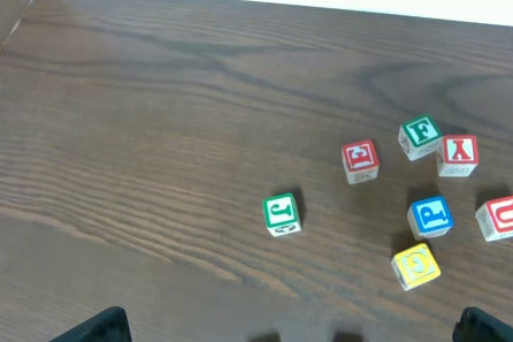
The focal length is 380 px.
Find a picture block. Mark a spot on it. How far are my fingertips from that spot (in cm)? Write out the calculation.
Where the fingertips would meet: pixel (285, 329), depth ≈ 9.5 cm
Picture block: pixel (359, 152), depth ≈ 36.5 cm
Forward = object depth - fingertip depth = 36.5 - 9.5 = 27.0 cm
Right of the fingertips ≈ 6.9 cm
Down from the fingertips ≈ -7.7 cm
Straight-line distance = √(forward² + right² + down²) = √(27.0² + 6.9² + (-7.7)²) = 28.9 cm
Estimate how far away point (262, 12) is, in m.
0.488
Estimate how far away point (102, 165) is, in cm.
44.4
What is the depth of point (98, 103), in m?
0.478
